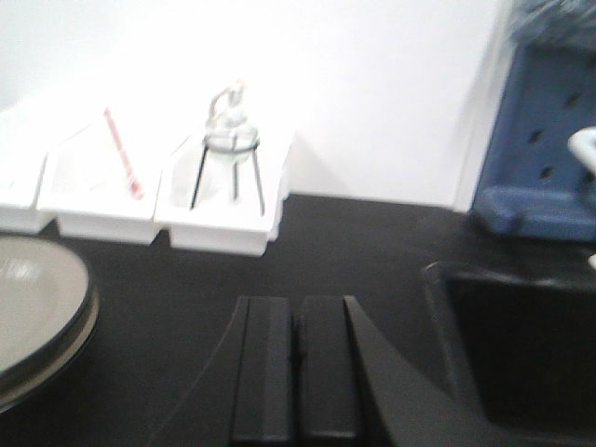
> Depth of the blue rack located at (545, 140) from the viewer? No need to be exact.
about 71 centimetres
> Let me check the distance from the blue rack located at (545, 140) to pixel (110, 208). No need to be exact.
about 64 centimetres
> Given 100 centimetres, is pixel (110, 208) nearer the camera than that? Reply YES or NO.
YES
